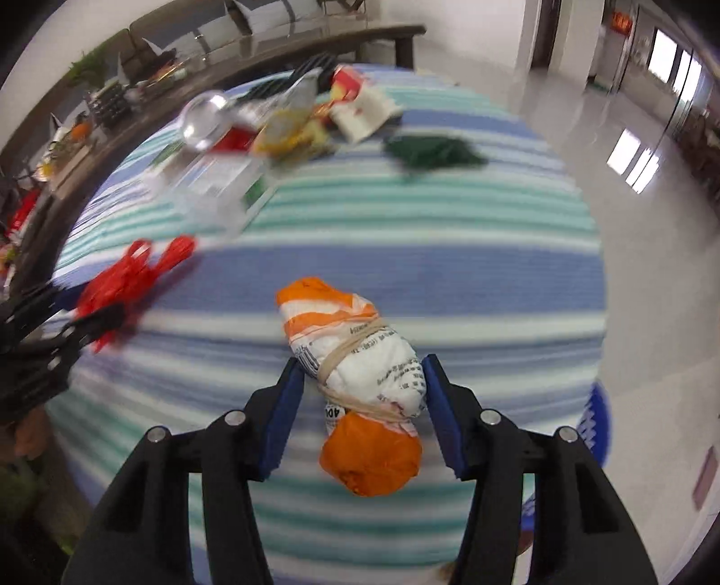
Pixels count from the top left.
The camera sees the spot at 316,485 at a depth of 10 cm.
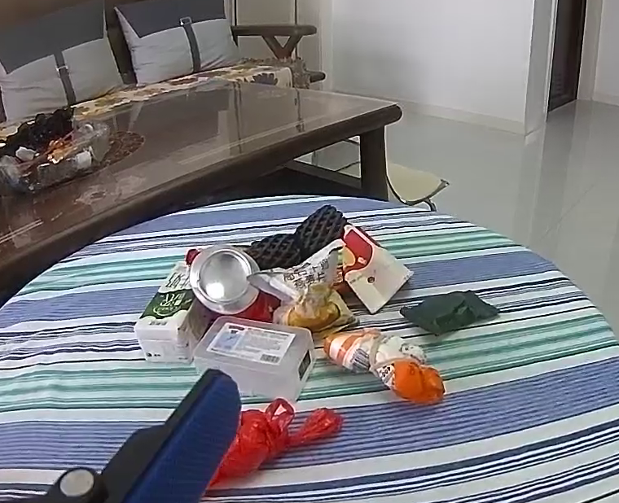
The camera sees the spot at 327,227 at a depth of 45 cm.
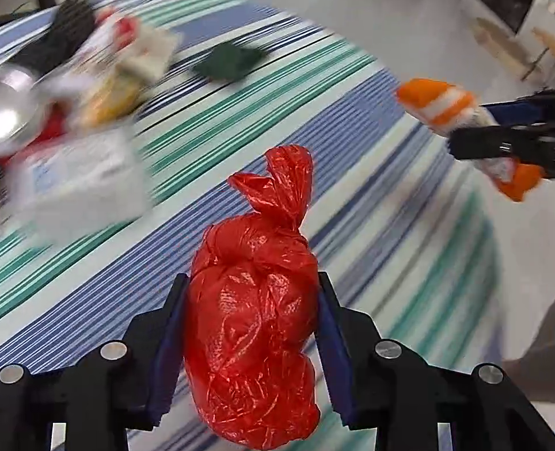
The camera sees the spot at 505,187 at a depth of 16 cm.
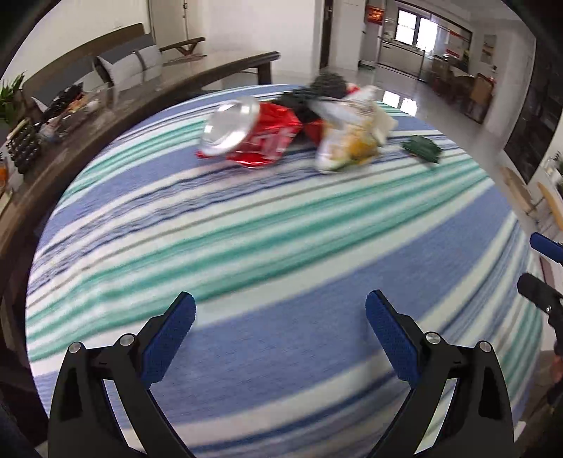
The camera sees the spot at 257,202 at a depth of 17 cm.
